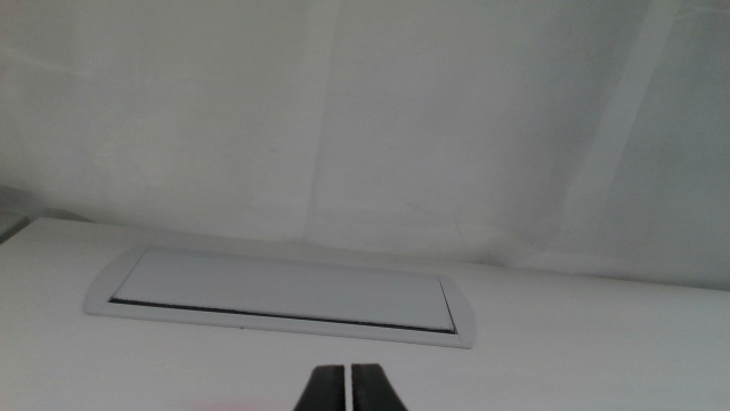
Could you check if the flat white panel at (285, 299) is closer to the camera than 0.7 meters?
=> yes
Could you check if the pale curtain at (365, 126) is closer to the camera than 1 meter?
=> yes
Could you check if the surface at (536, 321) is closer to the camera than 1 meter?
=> yes
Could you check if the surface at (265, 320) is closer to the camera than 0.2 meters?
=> no
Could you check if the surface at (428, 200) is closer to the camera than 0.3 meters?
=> no
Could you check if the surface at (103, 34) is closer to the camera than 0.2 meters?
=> no
